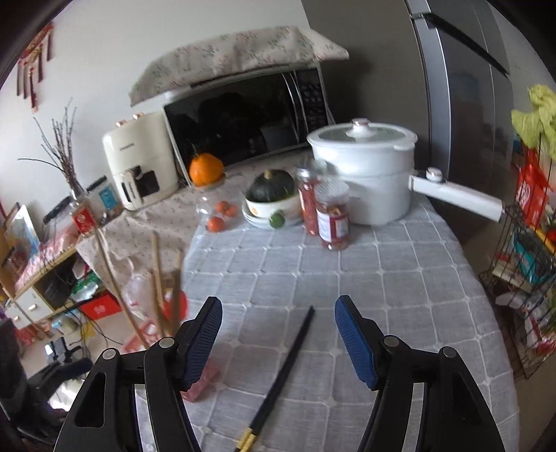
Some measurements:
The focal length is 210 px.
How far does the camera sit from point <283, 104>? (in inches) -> 19.6 inches.
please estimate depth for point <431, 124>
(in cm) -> 38.1 centimeters.
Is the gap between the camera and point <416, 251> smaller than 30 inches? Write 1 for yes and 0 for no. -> 1
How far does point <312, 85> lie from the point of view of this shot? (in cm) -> 47.9 centimeters.
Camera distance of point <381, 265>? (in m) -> 0.334 meters.
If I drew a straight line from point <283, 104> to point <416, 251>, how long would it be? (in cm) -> 49.3 centimeters.
